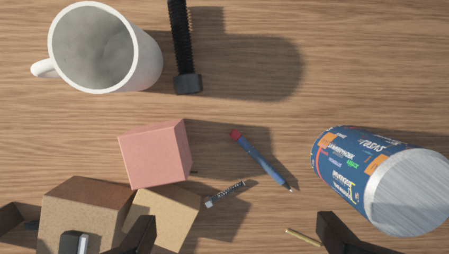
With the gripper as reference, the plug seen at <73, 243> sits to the left.
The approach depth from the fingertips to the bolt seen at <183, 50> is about 4 inches.
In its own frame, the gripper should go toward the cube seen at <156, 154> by 3 inches to the left and 1 inch up.
